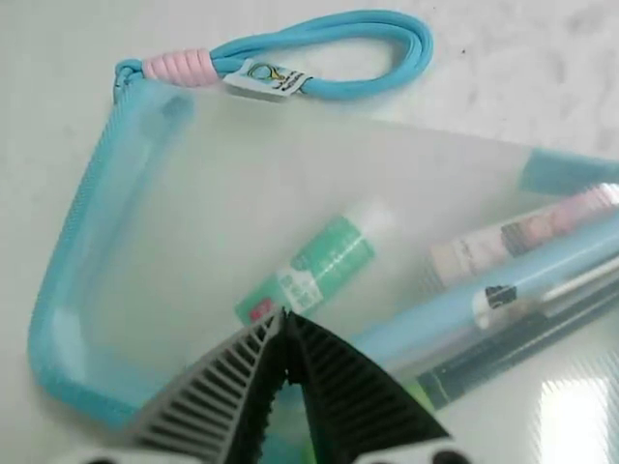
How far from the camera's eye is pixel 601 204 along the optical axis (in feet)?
0.472

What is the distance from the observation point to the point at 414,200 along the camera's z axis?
17.0 cm

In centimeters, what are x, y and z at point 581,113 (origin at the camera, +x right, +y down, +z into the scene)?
(10.3, -4.5, 16.5)

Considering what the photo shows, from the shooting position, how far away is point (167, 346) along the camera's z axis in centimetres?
16.9

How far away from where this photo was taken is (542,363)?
0.145 metres

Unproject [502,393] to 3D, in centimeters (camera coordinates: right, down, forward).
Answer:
(6.3, 5.3, 14.4)

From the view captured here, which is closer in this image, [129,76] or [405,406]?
[405,406]

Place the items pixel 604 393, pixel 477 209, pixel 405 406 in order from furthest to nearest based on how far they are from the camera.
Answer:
pixel 477 209 > pixel 604 393 > pixel 405 406

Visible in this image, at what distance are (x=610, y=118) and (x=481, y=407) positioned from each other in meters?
0.115

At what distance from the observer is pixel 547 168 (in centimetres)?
16.3

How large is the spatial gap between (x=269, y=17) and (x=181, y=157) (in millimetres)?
78

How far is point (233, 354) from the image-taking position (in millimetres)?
107

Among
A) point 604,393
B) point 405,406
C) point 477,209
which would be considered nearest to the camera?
point 405,406

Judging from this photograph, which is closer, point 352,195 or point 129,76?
point 352,195

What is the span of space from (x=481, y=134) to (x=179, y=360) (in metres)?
0.145

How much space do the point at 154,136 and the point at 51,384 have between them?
0.110 m

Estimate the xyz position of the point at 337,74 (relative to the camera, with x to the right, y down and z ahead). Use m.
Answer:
(0.012, -0.069, 0.191)

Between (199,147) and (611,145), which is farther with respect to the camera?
(199,147)

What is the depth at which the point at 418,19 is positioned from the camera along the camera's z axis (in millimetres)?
187

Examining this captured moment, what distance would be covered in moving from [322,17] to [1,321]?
19.1cm

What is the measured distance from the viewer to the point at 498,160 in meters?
0.168

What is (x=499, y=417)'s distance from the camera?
0.143 meters

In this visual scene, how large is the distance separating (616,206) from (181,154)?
0.553 ft
